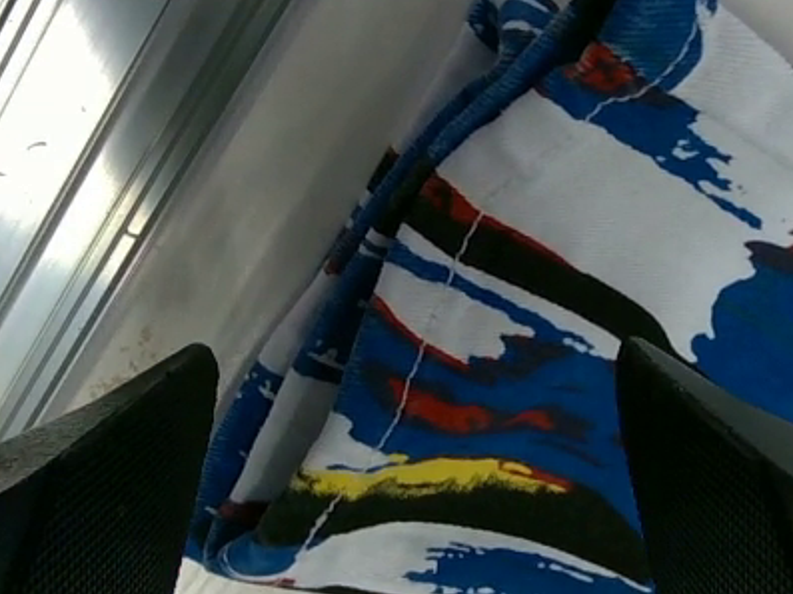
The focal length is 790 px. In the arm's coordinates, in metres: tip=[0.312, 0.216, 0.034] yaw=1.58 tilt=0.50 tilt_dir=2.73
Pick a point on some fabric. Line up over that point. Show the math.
Fabric: pixel (642, 177)
Going straight down, the gripper lands at: (407, 358)
Offset right in the picture: about 0.049 m
Offset up in the picture: about 0.031 m
Picture right, in the arm's axes = (cos(yaw), sin(yaw)) = (cos(1.58), sin(1.58)) = (-0.009, 1.000)
Picture up, in the arm's axes = (-sin(yaw), cos(yaw)) = (-1.000, -0.009)
Move = offset right * picture right + offset up * picture up = 0.049 * (-0.009, 1.000) + 0.031 * (-1.000, -0.009) = (-0.031, 0.049) m
Goal = tip + move = (0.312, 0.216) + (-0.031, 0.049) = (0.281, 0.265) m
Distance to move = sqrt((-0.031)^2 + 0.049^2) = 0.058 m
Already lined up (within 0.02 m)? 0.058 >= 0.02, so no
